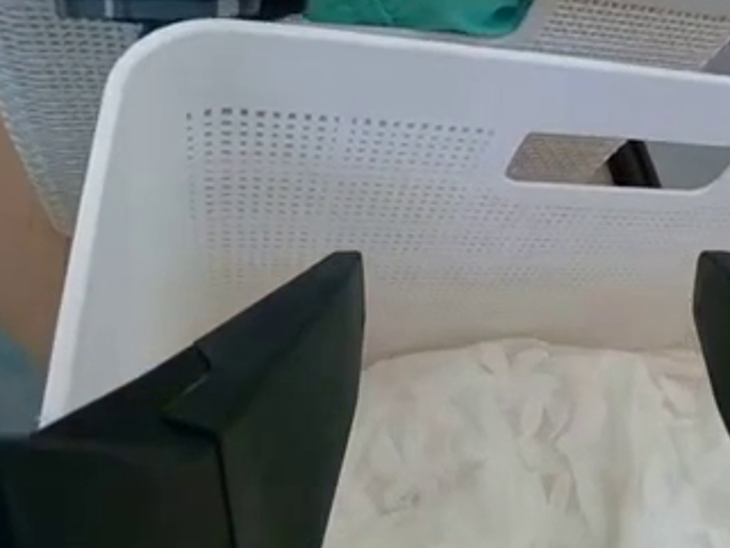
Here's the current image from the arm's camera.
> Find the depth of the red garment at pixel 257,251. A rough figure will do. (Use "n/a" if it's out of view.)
n/a
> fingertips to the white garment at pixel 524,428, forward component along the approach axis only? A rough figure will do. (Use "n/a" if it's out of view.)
6 in
